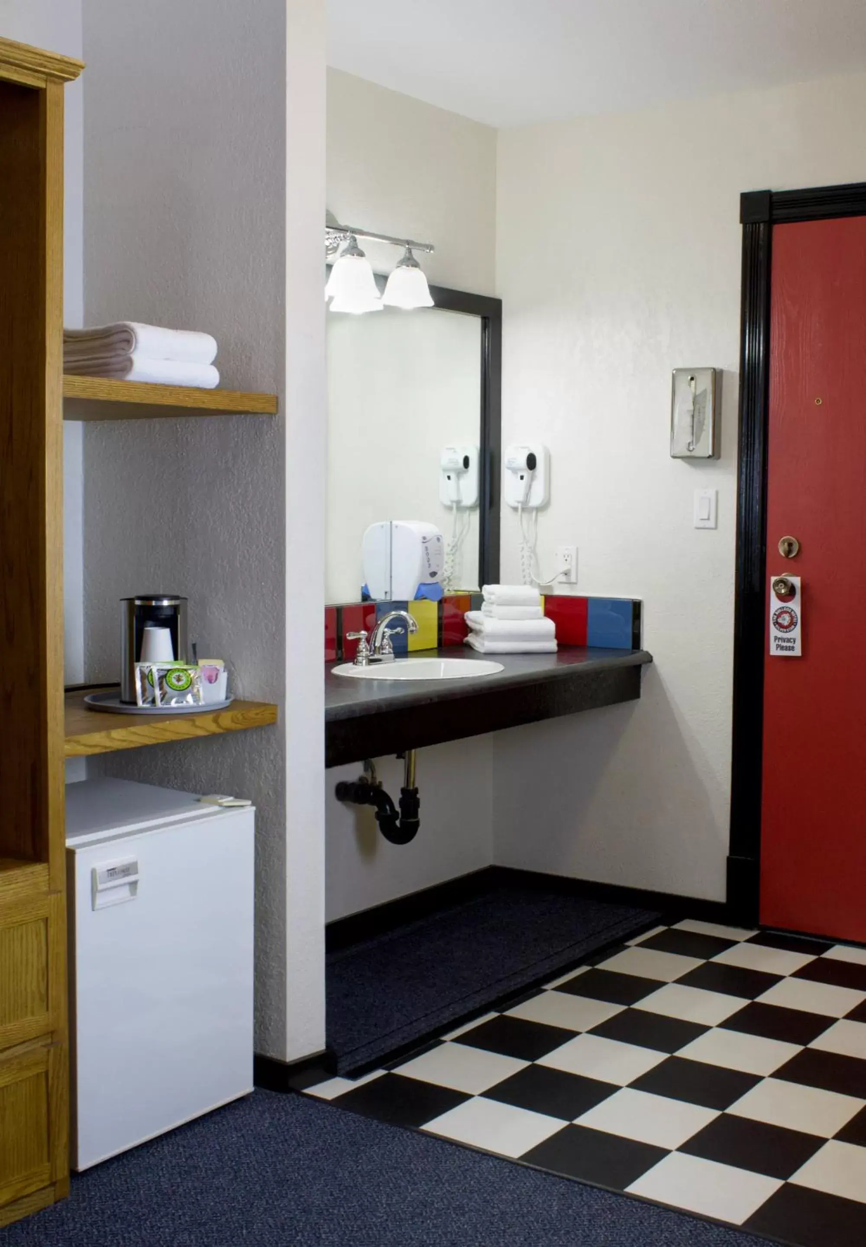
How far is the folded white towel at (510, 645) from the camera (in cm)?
388.7
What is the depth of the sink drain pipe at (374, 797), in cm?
363.1
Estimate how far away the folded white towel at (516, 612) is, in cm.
393.9
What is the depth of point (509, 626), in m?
3.893
